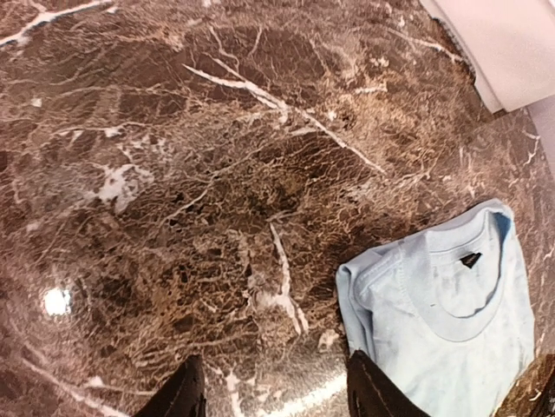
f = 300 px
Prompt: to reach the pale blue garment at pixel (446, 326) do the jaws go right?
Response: Yes.

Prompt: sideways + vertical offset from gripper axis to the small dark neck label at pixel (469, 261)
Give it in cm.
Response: Right by 16.1 centimetres, down by 3.5 centimetres.

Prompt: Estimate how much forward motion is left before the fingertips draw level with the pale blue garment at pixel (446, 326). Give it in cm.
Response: 7.2 centimetres.

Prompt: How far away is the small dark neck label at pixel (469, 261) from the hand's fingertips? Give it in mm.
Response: 197 millimetres.

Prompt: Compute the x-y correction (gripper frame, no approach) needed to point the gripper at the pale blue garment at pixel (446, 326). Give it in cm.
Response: Right by 13.0 centimetres, down by 6.8 centimetres.

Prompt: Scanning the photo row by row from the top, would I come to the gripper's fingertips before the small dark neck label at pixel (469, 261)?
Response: No.

